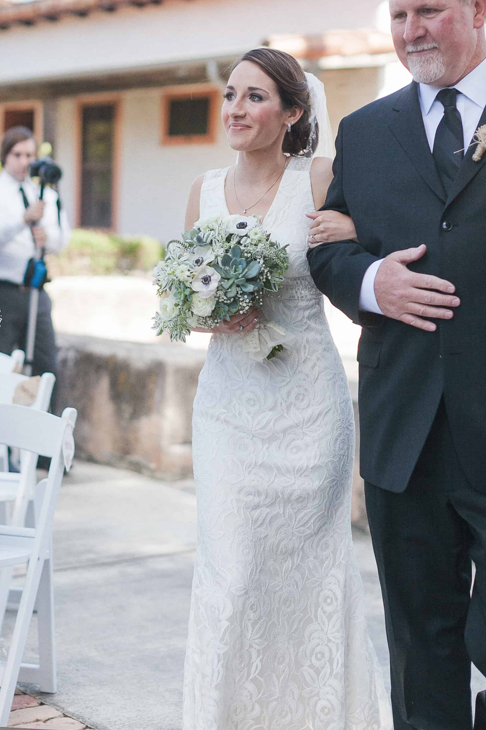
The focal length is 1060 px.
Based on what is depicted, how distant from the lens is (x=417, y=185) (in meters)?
2.64

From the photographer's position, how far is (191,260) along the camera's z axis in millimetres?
3178

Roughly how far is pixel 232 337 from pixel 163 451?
4.17 meters

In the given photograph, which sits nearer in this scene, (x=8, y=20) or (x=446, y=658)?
(x=446, y=658)

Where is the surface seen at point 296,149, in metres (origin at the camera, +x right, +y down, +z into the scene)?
(0.18, -0.74, 3.59)

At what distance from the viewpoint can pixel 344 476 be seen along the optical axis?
11.1ft

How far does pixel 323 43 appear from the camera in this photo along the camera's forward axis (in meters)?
10.5

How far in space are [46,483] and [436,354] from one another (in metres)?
1.81

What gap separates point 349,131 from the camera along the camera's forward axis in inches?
113

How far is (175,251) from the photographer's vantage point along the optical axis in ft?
10.6

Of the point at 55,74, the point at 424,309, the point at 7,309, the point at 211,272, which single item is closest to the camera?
the point at 424,309

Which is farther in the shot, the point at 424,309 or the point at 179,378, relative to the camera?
the point at 179,378

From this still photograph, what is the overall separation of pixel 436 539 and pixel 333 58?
348 inches

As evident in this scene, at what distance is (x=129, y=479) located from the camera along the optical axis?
7508 mm

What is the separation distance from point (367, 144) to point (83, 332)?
966 centimetres

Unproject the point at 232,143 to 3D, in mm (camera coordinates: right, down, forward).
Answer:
(-34, -724, 3433)

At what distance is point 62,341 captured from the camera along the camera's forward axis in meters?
8.20

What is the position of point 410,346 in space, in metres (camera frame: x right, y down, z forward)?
(0.42, -0.05, 2.67)

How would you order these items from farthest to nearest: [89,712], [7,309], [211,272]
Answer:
[7,309], [89,712], [211,272]

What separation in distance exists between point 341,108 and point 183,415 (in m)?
6.30

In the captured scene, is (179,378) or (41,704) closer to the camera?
(41,704)

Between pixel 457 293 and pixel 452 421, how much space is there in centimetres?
31

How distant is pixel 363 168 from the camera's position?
109 inches
